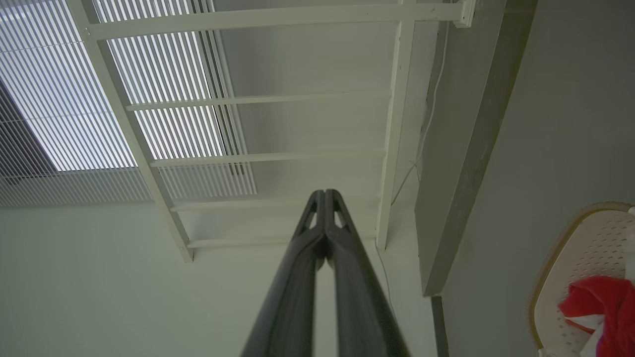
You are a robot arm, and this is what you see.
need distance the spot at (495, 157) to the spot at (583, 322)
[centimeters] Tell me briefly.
The spot at (583, 322) lies at a distance from the spot at (495, 157) of about 40.8 centimeters.
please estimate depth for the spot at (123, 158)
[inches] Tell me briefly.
The estimated depth of the spot at (123, 158) from the camera is 44.0 inches.
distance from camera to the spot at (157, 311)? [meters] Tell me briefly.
From the viewpoint of this photo, the spot at (157, 311) is 1.015 meters away.
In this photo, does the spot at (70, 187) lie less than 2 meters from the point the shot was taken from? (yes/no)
yes
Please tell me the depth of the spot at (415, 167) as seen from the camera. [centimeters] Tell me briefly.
In this image, the depth of the spot at (415, 167) is roughly 102.6 centimeters.
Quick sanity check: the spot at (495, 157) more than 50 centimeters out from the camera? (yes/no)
yes
